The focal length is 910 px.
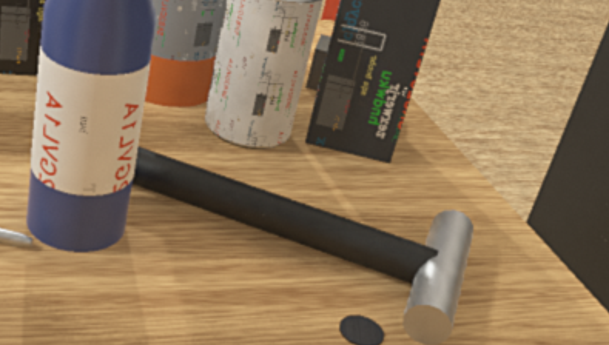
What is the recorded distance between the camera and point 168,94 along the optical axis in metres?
0.688

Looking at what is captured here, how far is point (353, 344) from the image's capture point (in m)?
0.504

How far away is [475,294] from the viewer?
0.571m

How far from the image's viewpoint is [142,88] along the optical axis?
19.11 inches

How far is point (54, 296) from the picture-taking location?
1.571ft

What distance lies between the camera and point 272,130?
0.657 metres

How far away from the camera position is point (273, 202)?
563 mm

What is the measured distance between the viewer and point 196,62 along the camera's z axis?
68.2 cm

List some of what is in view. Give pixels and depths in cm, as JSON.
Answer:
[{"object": "box", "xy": [386, 14], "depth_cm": 63.6}, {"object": "coin", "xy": [361, 331], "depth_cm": 51.2}]
